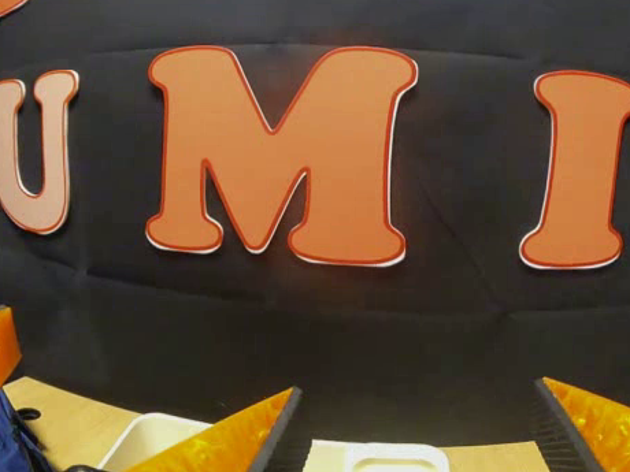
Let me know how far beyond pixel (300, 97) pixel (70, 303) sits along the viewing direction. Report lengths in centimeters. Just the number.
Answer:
17.2
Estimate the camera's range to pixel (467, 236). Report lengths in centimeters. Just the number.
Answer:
53.1
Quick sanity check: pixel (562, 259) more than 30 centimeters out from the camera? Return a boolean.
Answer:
True
